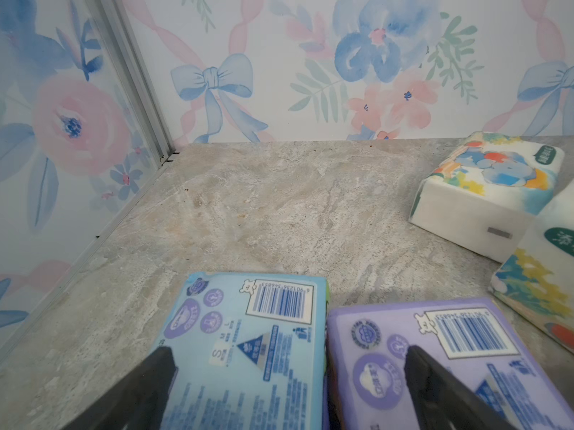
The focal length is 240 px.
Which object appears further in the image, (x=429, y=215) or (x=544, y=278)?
(x=429, y=215)

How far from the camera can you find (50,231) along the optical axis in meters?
0.298

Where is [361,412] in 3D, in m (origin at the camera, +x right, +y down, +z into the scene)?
(0.032, 0.079, 0.101)

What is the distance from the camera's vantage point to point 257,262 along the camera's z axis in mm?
239

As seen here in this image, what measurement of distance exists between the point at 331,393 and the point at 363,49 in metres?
0.422

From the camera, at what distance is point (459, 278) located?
207 millimetres

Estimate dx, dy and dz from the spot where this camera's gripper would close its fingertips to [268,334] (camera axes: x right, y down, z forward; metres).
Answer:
(-0.011, 0.007, 0.030)

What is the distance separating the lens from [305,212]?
28.7 cm

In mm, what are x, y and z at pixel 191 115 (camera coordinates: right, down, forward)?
(-179, -173, 456)

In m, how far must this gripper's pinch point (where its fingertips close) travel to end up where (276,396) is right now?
0.026

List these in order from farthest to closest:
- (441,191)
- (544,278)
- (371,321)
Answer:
(441,191)
(544,278)
(371,321)

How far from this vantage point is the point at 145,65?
41.6 centimetres

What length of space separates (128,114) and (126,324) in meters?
0.359

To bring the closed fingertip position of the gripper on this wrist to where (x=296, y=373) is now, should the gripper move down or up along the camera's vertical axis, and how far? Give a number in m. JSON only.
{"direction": "down", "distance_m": 0.017}

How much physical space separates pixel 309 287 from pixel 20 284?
0.328 meters

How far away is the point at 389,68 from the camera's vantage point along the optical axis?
1.258 feet

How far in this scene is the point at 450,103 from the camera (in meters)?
0.402

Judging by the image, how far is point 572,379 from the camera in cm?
14.8

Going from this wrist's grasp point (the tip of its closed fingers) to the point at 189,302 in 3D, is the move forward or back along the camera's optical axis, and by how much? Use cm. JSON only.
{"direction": "forward", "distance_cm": 4.7}

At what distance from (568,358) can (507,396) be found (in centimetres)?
11.1

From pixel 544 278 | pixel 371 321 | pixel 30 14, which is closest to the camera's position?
pixel 371 321

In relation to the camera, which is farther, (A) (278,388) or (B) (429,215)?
(B) (429,215)

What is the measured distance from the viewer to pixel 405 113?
1.367 ft

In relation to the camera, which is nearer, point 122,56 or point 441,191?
point 441,191

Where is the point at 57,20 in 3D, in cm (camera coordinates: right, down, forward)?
(-28.7, -23.0, 31.0)

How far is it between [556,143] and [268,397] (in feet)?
1.738

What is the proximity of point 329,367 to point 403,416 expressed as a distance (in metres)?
0.037
